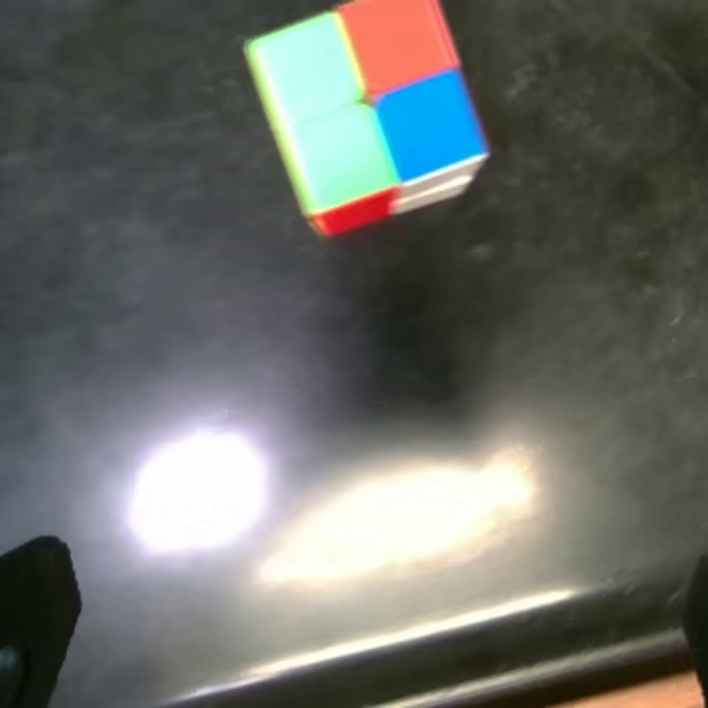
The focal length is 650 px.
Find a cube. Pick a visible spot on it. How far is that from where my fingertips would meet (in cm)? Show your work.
Where the fingertips would meet: at (384, 558), depth: about 9.9 cm
Cube: at (356, 69), depth: about 17.2 cm
Forward = object depth - fingertip depth = 17.2 - 9.9 = 7.3 cm
Right of the fingertips: about -0.7 cm
Down from the fingertips: about -10.8 cm
Straight-line distance = sqrt(forward^2 + right^2 + down^2) = sqrt(7.3^2 + (-0.7)^2 + (-10.8)^2) = 13.1 cm
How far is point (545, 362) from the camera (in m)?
0.225
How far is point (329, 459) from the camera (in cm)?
22.7
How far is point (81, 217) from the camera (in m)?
0.224
